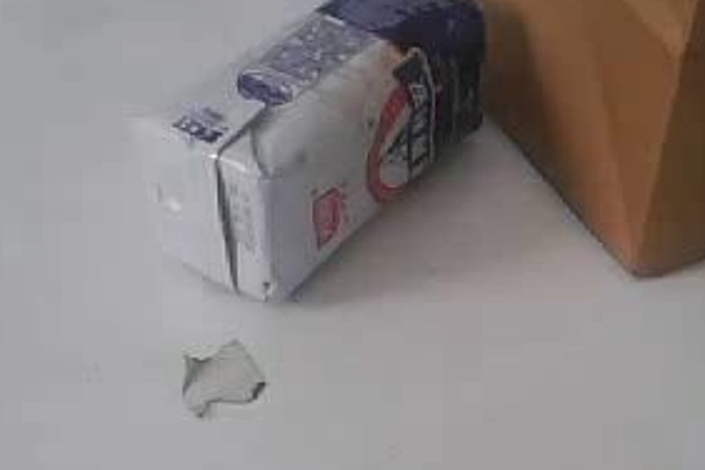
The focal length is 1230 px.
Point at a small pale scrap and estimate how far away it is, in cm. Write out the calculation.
Location: (221, 381)
Edge pixels: (181, 388), (261, 367)
Apparent span = √((261 − 181)² + (388 − 367)²) = 83 px
Actual span ≈ 2.0 cm
Depth = focal length × actual span / apparent span = 1230 × 2.0 / 83 = 29.6 cm
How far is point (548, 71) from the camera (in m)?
0.352
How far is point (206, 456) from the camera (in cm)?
29.1
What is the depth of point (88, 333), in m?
0.317
